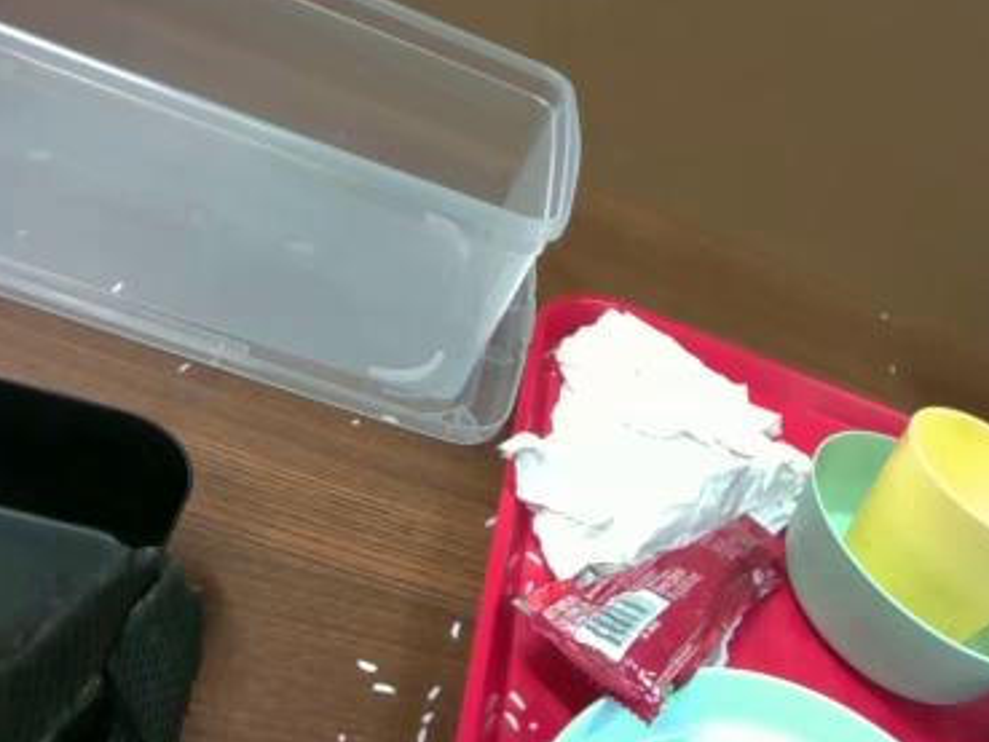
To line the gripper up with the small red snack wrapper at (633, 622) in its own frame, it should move 0.007 m to the right and 0.150 m down.
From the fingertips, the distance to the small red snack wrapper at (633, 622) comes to 0.201 m.
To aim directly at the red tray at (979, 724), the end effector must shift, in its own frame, down.
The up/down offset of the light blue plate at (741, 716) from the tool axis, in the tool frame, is 0.183 m down.
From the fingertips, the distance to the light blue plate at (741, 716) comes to 0.225 m.
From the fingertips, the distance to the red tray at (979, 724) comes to 0.322 m.
